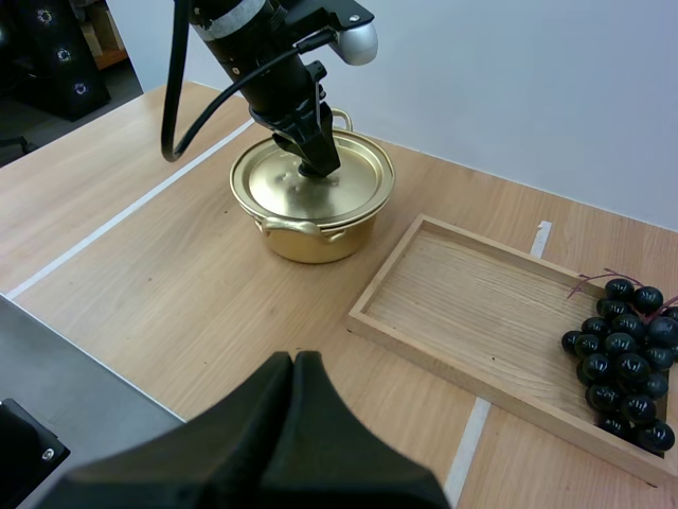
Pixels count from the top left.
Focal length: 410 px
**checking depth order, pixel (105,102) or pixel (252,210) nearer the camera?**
pixel (252,210)

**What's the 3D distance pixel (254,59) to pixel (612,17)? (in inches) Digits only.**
13.2

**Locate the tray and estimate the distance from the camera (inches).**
(477,308), 15.4 inches

